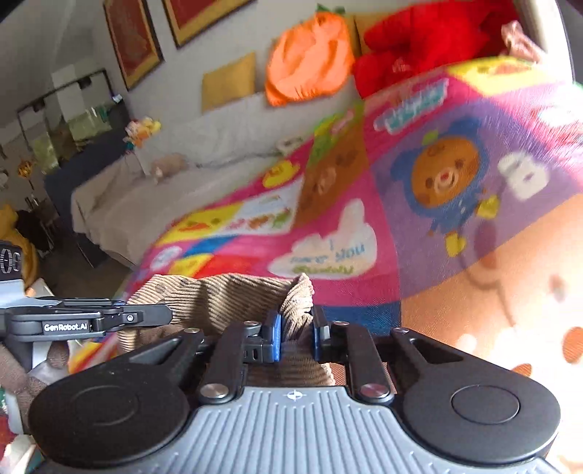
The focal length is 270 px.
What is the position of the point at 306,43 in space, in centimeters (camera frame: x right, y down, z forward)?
(4.5, -77.1, 81.6)

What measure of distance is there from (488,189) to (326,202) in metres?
0.273

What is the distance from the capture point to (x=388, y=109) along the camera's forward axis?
399mm

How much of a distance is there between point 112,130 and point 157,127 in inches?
22.48

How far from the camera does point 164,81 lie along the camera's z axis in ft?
4.881

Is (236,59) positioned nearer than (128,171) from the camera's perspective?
Yes

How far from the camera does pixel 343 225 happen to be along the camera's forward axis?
37.4 centimetres

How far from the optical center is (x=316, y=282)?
0.305 m

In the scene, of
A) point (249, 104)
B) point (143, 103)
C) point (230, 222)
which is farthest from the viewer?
point (143, 103)

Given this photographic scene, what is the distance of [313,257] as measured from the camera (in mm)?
369

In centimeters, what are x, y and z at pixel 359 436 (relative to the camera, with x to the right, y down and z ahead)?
(1.3, 3.8, 4.4)

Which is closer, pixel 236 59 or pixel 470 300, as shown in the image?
pixel 470 300

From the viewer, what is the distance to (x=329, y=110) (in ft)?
2.779

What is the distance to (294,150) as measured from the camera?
78.3 cm

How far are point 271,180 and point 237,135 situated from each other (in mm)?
578

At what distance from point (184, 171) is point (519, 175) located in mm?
1474

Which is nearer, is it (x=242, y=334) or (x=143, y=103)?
(x=242, y=334)

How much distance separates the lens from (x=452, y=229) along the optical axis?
21.3 centimetres

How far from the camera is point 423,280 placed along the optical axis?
22.9 cm

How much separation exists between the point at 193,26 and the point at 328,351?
5.833 ft

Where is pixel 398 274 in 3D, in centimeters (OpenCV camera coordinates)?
(10.5, 2.7, 26.1)

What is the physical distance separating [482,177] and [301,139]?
72.6 centimetres

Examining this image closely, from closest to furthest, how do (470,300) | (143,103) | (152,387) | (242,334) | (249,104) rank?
(152,387) < (242,334) < (470,300) < (249,104) < (143,103)
